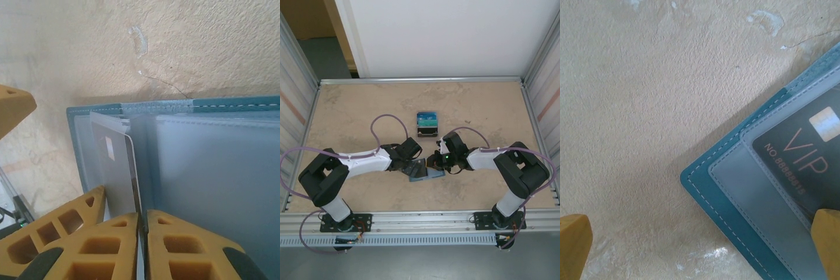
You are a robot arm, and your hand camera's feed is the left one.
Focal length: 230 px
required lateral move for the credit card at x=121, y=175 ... left
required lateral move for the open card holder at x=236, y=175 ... right
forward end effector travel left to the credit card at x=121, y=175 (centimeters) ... 2.4
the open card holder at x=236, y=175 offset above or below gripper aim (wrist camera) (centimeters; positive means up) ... 2.8
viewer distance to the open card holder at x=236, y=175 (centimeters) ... 7.5
